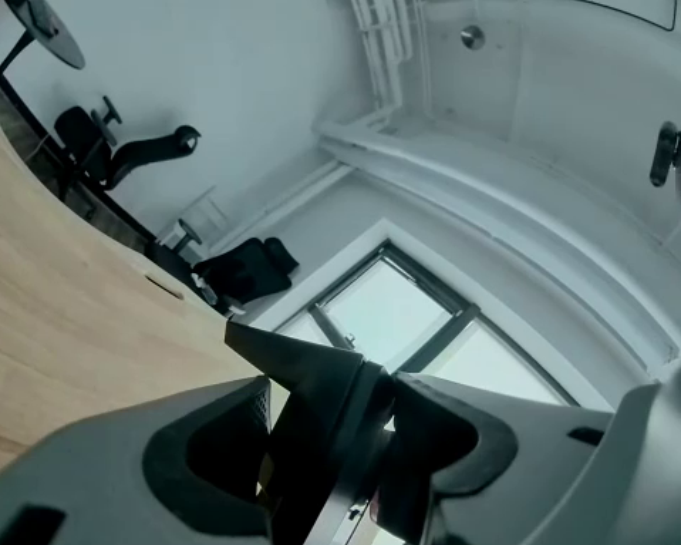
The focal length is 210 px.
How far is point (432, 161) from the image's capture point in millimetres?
1192

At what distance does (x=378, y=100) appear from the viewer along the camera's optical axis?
1.895 metres

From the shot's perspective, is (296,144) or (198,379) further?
(296,144)

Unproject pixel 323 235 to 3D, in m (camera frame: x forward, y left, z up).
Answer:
(1.822, 0.144, 0.318)

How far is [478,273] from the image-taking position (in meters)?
1.288

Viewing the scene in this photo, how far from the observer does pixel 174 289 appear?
45.2 cm

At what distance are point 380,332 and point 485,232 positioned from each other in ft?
3.361

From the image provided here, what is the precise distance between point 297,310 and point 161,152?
1575 millimetres

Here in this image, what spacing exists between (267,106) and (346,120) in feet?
2.991

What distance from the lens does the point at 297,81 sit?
62.24 inches

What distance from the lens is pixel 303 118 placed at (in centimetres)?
185.0

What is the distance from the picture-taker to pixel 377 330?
5.315 ft

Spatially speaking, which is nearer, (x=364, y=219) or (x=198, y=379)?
(x=198, y=379)

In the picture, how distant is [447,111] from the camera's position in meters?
1.913

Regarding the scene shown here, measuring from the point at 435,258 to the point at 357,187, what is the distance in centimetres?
105.1

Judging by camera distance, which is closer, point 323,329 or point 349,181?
point 323,329

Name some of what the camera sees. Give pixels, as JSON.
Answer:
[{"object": "telephone", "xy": [314, 404]}]

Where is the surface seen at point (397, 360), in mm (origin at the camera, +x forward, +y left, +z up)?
(1447, -405, -622)
